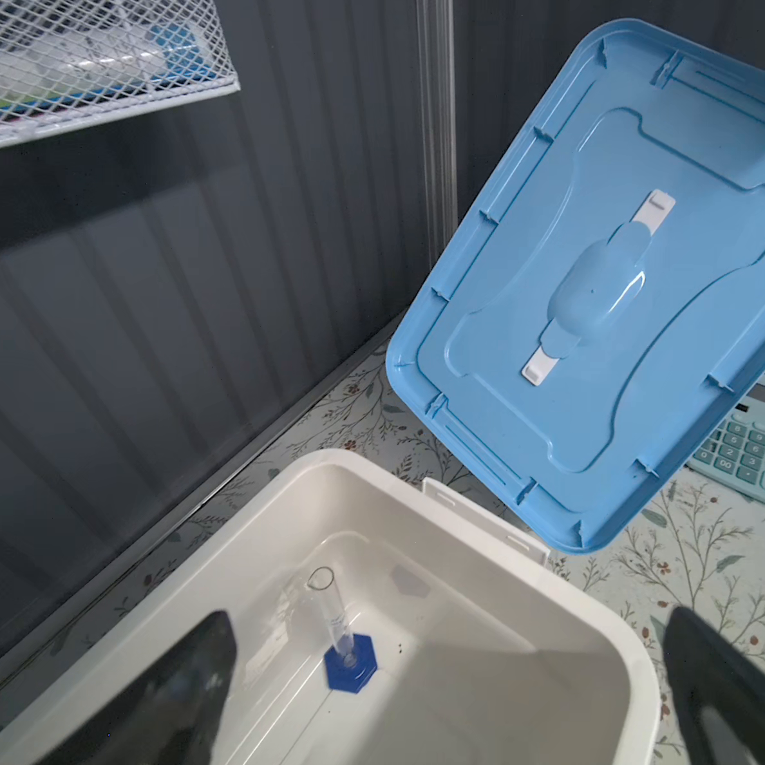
how much distance between gripper fingers and the blue lid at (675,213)
Report lengths in metres. Answer: around 0.332m
Figure out the distance from the fingertips to the white bin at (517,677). Report lengths in metres. Answer: around 0.229m
